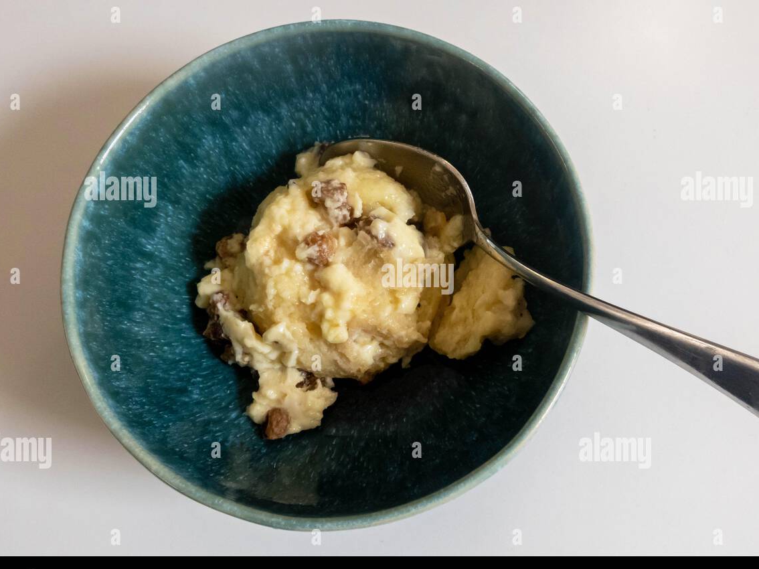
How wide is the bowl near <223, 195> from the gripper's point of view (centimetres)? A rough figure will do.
16
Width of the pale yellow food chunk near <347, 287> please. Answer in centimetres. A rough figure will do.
10
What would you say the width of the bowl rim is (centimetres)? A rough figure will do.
16
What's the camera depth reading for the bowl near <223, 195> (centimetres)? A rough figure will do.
31
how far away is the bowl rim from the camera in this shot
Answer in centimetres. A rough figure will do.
27
